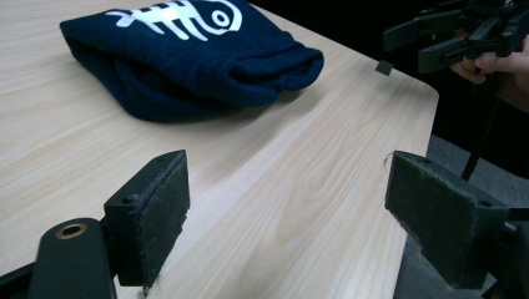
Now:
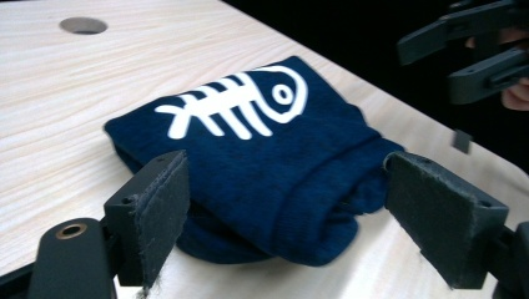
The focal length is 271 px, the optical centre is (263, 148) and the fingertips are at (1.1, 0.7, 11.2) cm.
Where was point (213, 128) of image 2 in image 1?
[157, 29]
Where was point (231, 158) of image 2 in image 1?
[171, 46]
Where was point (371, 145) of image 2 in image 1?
[294, 50]
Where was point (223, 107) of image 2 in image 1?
[166, 19]
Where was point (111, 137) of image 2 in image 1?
[67, 31]
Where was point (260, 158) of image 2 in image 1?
[195, 49]
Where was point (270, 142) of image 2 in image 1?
[205, 43]
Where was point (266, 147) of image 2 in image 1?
[201, 45]
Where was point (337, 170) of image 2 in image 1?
[262, 61]
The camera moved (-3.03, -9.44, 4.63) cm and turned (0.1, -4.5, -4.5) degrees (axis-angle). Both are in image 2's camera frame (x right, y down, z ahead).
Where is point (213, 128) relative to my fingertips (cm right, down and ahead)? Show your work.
In image 1: (157, 29)
Lens distortion: small
Without the rotation = (157, 29) rotated by (-0.1, 4.5, 4.5) degrees = (190, 26)
Parallax in y = 26 - 128 = -102 px
Pixels from centre = 26 - 148 = -122 px
Depth = (focal length * move down - pixels from centre * move ahead) / parallax = (271 * (-9.44) - (-122) * 4.63) / (-102) = (-2558.24 - (-564.86)) / (-102) = -1993.38 / (-102) = 19.5 cm
Right of the camera = (x - centre x) * depth / focal length = (213 - 263) * 19.5 / 271 = -3.6 cm
Down from the camera = (y - centre y) * depth / focal length = (128 - 148) * 19.5 / 271 = -1.4 cm
From the fingertips = (right, down, depth) - fingertips = (-3.6, -1.4, 19.5) - (1.1, 0.7, 11.2) = (-4.7, -2.1, 8.3) cm
Between the fingers? no
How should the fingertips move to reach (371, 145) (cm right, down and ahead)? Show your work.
In image 1: (294, 50)
Lens distortion: small
Without the rotation = (294, 50) rotated by (-0.1, 4.5, 4.5) degrees = (323, 53)
Parallax in y = 53 - 145 = -92 px
Pixels from centre = 53 - 148 = -95 px
Depth = (focal length * move down - pixels from centre * move ahead) / parallax = (271 * (-9.44) - (-95) * 4.63) / (-92) = (-2558.24 - (-439.85)) / (-92) = -2118.39 / (-92) = 23.0 cm
Right of the camera = (x - centre x) * depth / focal length = (371 - 263) * 23.0 / 271 = 9.2 cm
Down from the camera = (y - centre y) * depth / focal length = (145 - 148) * 23.0 / 271 = -0.3 cm
From the fingertips = (right, down, depth) - fingertips = (9.2, -0.3, 23.0) - (1.1, 0.7, 11.2) = (8.1, -1.0, 11.8) cm
Between the fingers? no
